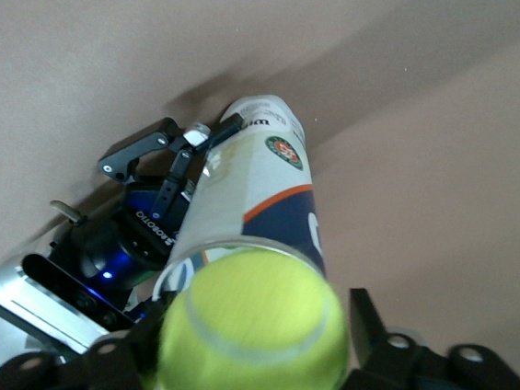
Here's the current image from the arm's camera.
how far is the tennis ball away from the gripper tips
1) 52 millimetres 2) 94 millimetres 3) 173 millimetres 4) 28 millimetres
1

